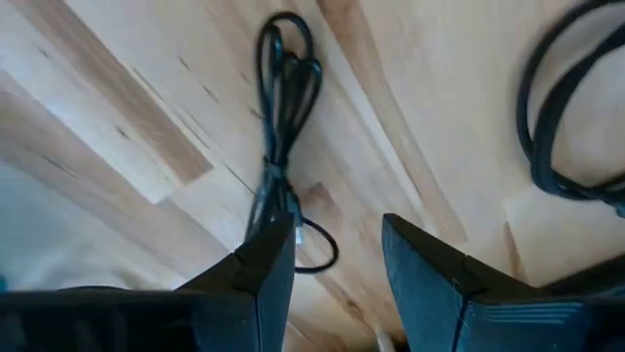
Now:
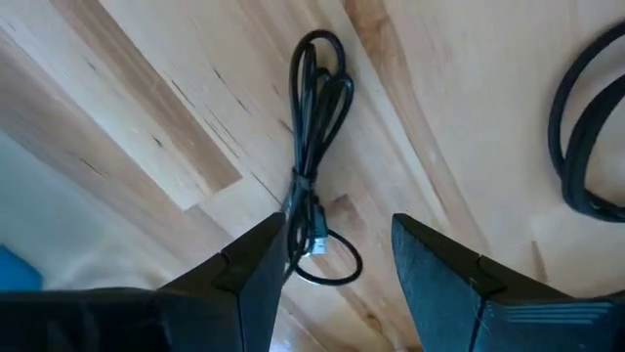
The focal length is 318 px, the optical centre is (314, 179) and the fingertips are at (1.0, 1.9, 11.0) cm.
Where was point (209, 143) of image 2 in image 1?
[178, 134]
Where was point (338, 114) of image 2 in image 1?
[308, 100]
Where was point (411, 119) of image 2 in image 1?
[382, 104]
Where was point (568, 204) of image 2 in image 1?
[537, 185]
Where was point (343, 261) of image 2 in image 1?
[319, 249]
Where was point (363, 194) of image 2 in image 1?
[337, 181]
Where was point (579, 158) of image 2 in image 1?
[545, 141]
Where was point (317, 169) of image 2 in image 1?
[288, 156]
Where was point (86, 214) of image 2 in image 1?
[49, 211]
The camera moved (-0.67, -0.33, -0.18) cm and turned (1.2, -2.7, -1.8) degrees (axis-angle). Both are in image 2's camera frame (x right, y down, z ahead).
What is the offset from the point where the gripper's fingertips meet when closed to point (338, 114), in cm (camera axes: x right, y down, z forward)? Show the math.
Match in image 1: (308, 100)
Lens distortion: small
Corrected for the turn = (308, 100) rotated by (-1.2, 2.7, 1.8) degrees = (325, 107)
Shift in x = 325 - 338 = -13 px
Pixels from centre = 325 - 314 = 11 px
Depth = (focal length × move right - pixels from centre × move ahead) / shift = (318 × (-0.67) - 11 × (-0.18)) / (-13) = (-213.06 - (-1.98)) / (-13) = -211.08 / (-13) = 16.2 cm
Right of the camera = (x - centre x) × depth / focal length = (338 - 314) × 16.2 / 318 = 1.2 cm
Down from the camera = (y - centre y) × depth / focal length = (114 - 179) × 16.2 / 318 = -3.3 cm
From the fingertips = (right, down, depth) - fingertips = (1.2, -3.3, 16.2) - (1.0, 1.9, 11.0) = (0.2, -5.2, 5.2) cm
Between the fingers? no
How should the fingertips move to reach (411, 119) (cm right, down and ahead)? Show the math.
Match in image 1: (382, 104)
Lens distortion: small, but the shift is too small to rely on once the turn is undone
Depth by eye ≈ 16.6 cm
Right of the camera = (x - centre x) × depth / focal length = (411 - 314) × 16.6 / 318 = 5.1 cm
Down from the camera = (y - centre y) × depth / focal length = (119 - 179) × 16.6 / 318 = -3.1 cm
From the fingertips = (right, down, depth) - fingertips = (5.1, -3.1, 16.6) - (1.0, 1.9, 11.0) = (4.1, -5.0, 5.6) cm
Between the fingers? no
